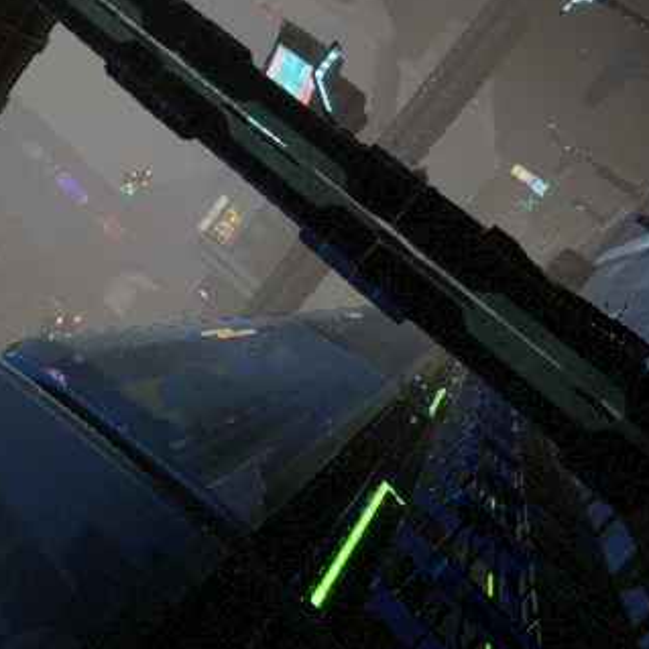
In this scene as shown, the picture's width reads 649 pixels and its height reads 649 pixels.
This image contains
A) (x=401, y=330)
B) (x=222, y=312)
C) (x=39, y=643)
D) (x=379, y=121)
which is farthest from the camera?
(x=222, y=312)

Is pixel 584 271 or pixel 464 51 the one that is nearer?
pixel 584 271

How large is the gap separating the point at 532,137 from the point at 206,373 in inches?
2246

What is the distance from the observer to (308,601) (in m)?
5.06

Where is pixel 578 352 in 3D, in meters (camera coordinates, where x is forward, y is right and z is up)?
(5.80, 2.08, -0.19)

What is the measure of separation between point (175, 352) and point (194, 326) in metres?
57.3

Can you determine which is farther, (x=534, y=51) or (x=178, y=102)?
(x=534, y=51)

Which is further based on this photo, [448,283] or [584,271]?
[584,271]

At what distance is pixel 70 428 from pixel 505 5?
35889mm

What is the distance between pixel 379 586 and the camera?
465 centimetres

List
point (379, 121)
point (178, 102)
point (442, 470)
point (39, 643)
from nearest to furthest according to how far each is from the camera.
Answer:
1. point (39, 643)
2. point (178, 102)
3. point (442, 470)
4. point (379, 121)

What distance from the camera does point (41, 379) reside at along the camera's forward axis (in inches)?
213

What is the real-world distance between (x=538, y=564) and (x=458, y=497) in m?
0.58

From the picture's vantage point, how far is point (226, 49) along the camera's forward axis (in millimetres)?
6383

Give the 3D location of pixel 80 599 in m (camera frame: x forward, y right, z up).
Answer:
(4.87, -1.81, -1.98)

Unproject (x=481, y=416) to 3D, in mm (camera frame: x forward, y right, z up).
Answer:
(7971, 1752, -996)

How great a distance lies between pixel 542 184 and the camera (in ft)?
238

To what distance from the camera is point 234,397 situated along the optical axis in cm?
762

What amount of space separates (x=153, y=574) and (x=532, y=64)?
43405 millimetres

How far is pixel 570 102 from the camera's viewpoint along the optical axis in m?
44.1

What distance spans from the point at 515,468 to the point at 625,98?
36074 mm

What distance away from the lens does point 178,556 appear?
183 inches

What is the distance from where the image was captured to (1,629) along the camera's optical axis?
506cm
